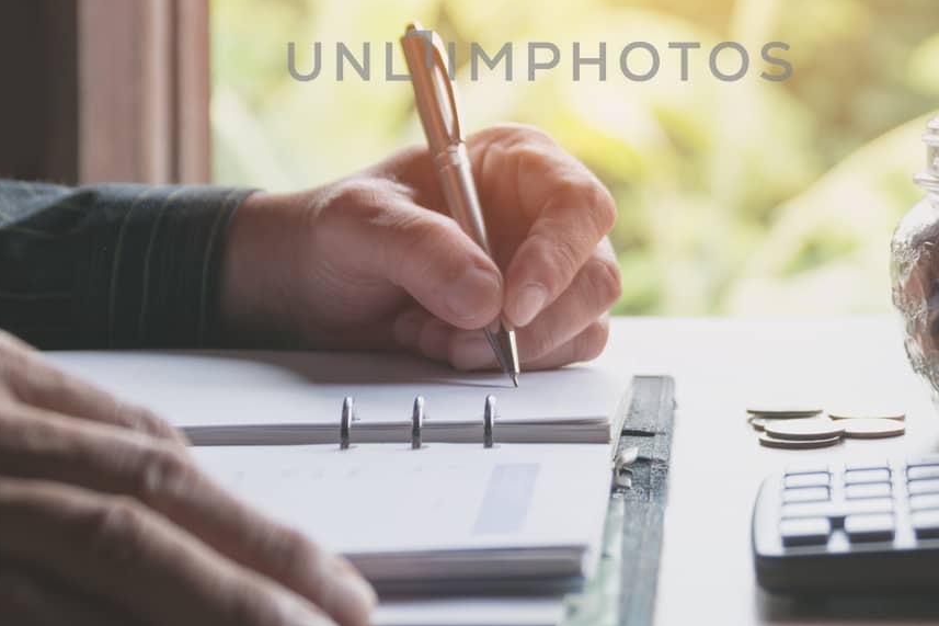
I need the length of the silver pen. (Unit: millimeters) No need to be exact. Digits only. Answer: 146
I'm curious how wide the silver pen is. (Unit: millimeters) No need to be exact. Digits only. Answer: 13
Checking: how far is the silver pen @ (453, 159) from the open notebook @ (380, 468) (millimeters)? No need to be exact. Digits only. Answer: 211
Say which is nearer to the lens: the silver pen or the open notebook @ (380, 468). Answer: open notebook
